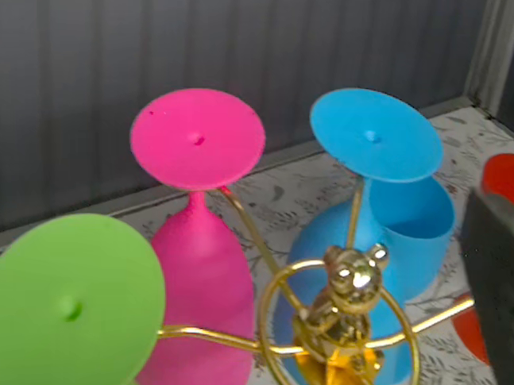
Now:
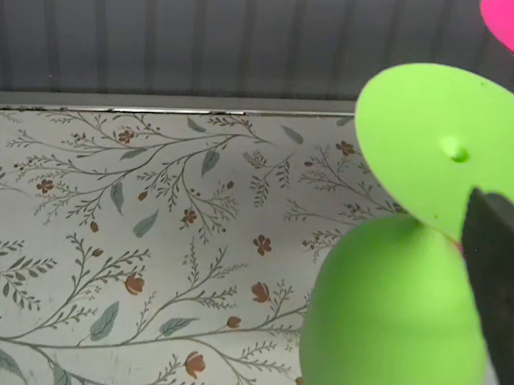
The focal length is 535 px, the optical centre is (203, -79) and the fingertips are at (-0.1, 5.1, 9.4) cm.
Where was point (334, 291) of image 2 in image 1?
out of view
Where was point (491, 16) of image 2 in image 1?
[139, 139]
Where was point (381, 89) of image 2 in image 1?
[12, 259]
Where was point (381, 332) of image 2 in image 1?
out of view
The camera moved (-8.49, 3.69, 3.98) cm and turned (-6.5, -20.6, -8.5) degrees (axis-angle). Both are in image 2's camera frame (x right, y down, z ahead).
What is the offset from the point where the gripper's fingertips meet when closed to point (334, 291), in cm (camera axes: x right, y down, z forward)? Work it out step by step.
Match in image 1: out of view, so can't triangulate
Depth ≈ 24.6 cm
Right of the camera ≈ 6.0 cm
Down from the camera ≈ 16.0 cm
Offset = (right, down, depth) - fingertips = (6.0, 16.0, 24.6) - (-0.1, 5.1, 9.4) = (6.1, 10.9, 15.2) cm
Between the fingers? no
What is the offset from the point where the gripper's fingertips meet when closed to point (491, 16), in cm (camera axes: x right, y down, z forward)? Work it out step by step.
Match in image 1: (139, 139)
Lens distortion: small
With the camera's turn undone = (139, 139) rotated by (6.5, 20.6, 8.5) degrees = (306, 76)
Shift in x = 306 - 491 = -185 px
Pixels from centre = 306 - 203 = 103 px
Depth = (focal length · move right - pixels from centre · move ahead) / shift = (535 · (-8.49) - 103 · 3.98) / (-185) = (-4542.15 - 409.94) / (-185) = -4952.09 / (-185) = 26.8 cm
Right of the camera ≈ 14.5 cm
Down from the camera ≈ 4.4 cm
Offset = (right, down, depth) - fingertips = (14.5, 4.4, 26.8) - (-0.1, 5.1, 9.4) = (14.6, -0.7, 17.4) cm
Between the fingers? no
